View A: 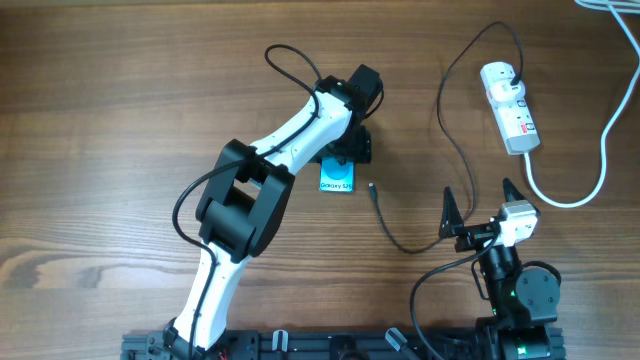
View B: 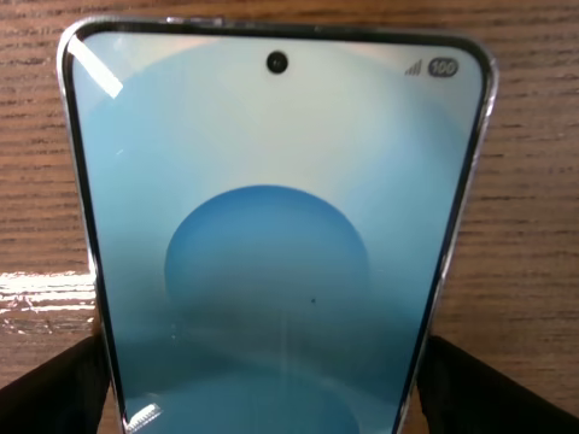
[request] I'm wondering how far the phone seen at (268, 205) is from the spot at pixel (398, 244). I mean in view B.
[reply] About 2.8 centimetres
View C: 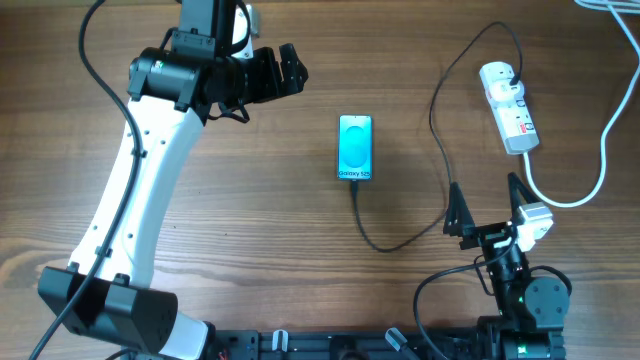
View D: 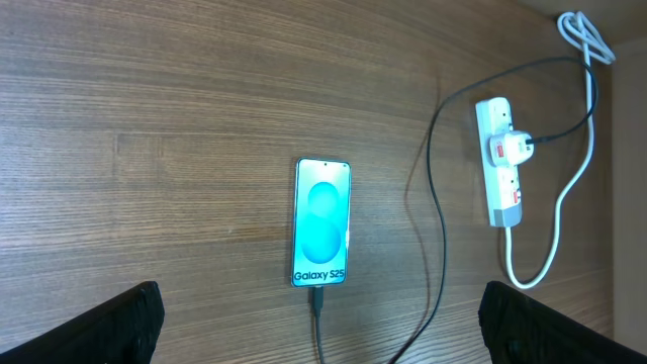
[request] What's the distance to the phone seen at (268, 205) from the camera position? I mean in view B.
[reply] About 7.5 centimetres
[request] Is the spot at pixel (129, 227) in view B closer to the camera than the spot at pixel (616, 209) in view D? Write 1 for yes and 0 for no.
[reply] 1
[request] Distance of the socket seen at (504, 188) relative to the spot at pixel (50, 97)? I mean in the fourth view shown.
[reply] About 57.7 centimetres
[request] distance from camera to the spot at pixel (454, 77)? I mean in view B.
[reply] About 6.9 centimetres
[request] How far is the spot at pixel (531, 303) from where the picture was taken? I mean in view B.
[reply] About 9.7 centimetres
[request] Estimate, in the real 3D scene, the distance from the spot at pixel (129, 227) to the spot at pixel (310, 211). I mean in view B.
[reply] About 3.6 centimetres
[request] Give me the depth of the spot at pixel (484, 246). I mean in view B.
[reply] About 9.0 centimetres
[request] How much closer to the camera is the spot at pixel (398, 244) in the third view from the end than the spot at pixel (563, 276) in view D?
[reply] 56.2 centimetres
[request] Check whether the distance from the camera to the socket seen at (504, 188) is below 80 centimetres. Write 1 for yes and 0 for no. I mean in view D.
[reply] 1
